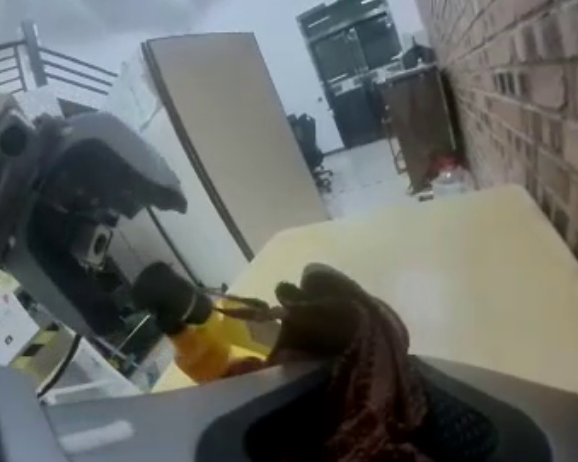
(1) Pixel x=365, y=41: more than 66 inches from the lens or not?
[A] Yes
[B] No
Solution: A
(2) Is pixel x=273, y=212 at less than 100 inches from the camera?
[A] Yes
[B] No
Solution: A
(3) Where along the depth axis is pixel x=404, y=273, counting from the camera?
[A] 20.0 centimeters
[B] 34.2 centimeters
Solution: B
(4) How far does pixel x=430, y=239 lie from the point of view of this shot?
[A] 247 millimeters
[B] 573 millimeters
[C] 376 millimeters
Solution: C
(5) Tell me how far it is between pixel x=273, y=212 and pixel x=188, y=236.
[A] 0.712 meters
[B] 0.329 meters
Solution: A
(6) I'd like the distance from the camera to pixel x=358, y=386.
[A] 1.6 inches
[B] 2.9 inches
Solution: B
